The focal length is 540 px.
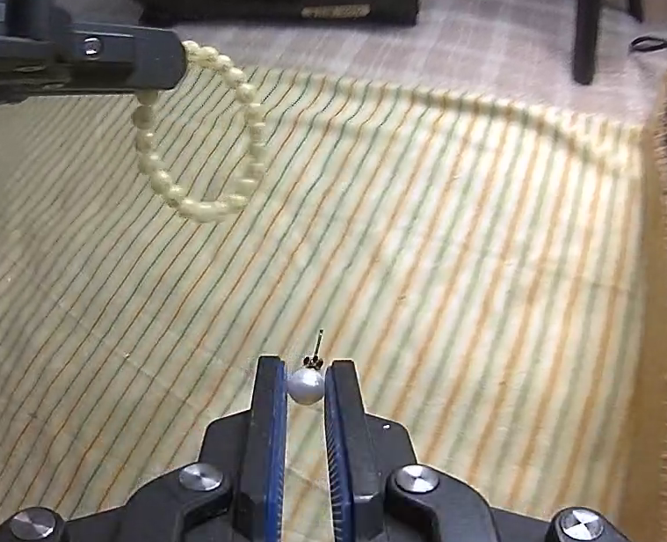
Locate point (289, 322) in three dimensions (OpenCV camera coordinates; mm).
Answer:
(-19, 22, 234)

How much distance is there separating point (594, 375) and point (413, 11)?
26.4 cm

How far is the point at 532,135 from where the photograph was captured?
272mm

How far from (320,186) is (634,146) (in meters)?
0.177

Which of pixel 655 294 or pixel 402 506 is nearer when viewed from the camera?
pixel 402 506

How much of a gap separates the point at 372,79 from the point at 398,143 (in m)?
0.062

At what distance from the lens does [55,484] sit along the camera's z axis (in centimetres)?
20.3

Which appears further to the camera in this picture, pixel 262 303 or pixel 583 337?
pixel 262 303

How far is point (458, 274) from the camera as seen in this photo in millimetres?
238

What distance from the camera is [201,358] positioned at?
230 millimetres

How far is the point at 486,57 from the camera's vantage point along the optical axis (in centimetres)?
31.9

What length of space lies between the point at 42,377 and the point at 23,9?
197 millimetres

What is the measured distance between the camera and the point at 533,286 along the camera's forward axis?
230 mm

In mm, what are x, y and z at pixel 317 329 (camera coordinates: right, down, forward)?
(-7, 25, 231)

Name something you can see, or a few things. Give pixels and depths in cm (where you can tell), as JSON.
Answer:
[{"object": "pearl earring", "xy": [303, 385], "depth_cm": 12.0}, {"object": "bead bracelet", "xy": [205, 139]}]

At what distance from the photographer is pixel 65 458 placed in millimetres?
209

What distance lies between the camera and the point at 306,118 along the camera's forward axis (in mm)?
299

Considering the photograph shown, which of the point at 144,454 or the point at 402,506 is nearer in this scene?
the point at 402,506
